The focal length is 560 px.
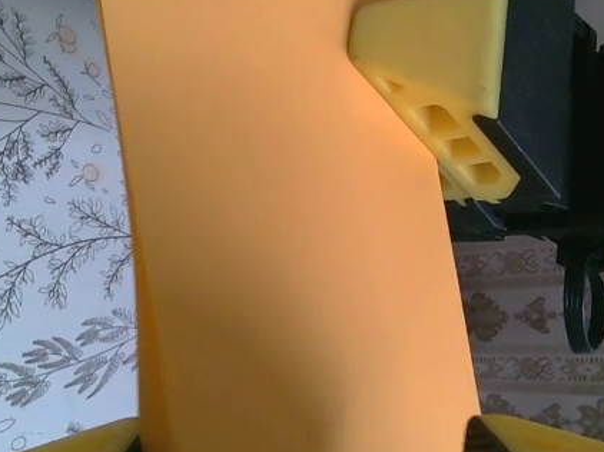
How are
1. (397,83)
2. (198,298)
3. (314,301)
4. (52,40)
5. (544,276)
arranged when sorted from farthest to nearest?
(544,276) → (52,40) → (397,83) → (314,301) → (198,298)

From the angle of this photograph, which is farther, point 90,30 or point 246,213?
point 90,30

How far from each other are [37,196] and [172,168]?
0.186m

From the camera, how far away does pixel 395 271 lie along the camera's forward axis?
137mm

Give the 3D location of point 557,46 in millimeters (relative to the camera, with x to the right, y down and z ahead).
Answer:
(69, -48, 150)

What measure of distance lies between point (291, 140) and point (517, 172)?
6.5 cm

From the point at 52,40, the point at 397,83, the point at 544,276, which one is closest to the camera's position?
the point at 397,83

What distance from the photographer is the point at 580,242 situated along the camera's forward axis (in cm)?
20.2

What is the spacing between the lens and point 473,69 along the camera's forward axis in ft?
0.435

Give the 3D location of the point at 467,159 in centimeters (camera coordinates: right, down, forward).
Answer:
(4.5, -1.8, 15.2)

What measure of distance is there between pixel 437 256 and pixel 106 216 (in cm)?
19.4

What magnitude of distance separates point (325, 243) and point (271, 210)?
0.053 ft

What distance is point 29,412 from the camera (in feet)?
0.789

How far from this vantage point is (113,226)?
0.951ft

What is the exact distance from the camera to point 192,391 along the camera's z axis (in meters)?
0.090

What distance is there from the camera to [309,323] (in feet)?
0.374

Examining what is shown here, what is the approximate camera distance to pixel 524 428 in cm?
8.1

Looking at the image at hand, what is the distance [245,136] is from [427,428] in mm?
83

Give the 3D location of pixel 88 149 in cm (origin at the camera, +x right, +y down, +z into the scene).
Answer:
(-10.8, -3.9, 28.3)

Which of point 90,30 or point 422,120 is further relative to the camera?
point 90,30

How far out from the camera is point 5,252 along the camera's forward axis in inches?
9.46

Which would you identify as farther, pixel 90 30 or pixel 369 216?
pixel 90 30

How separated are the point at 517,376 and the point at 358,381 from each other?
2.191 ft
